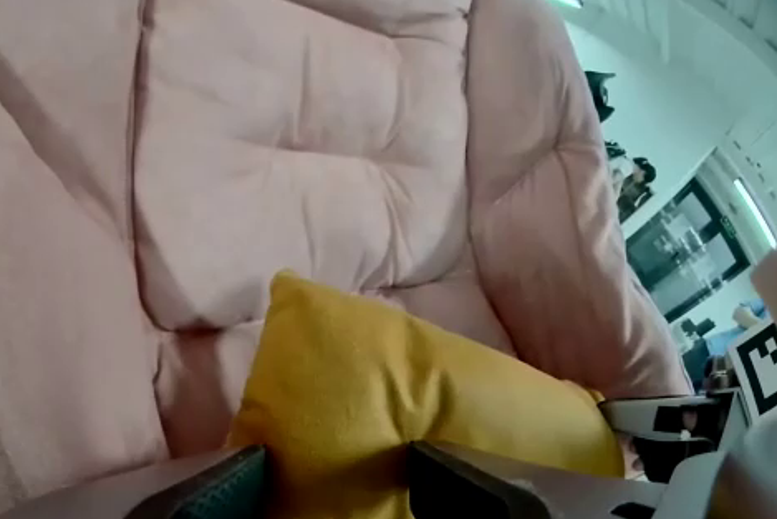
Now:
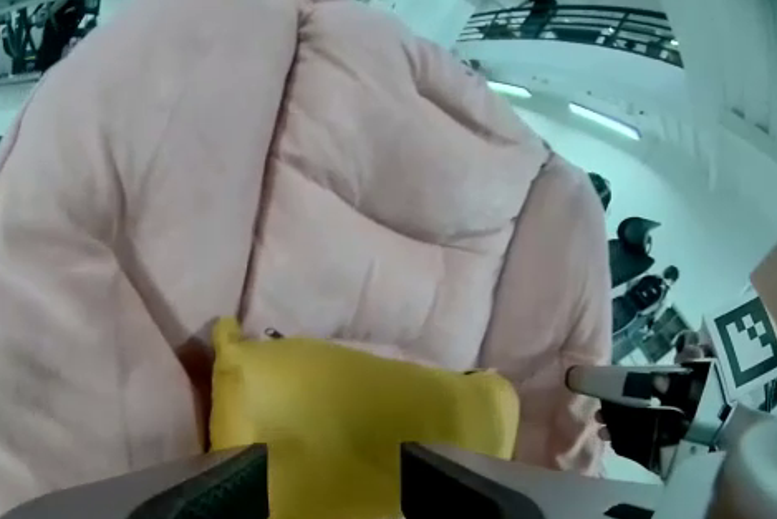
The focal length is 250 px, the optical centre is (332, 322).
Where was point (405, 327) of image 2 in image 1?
[371, 126]
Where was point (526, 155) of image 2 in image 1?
out of view
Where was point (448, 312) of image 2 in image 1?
[418, 105]
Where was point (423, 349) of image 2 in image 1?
[398, 150]
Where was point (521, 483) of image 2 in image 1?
on the gripper
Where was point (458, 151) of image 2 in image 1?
out of view
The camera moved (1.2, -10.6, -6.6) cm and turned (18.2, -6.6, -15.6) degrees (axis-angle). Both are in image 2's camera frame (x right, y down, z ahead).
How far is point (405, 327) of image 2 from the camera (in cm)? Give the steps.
Same point in image 1: (371, 126)
Lens distortion: too large to triangulate
Depth by eye: about 30.9 cm
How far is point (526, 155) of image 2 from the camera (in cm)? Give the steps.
Same point in image 1: out of view, so can't triangulate
Depth by eye: about 25.0 cm
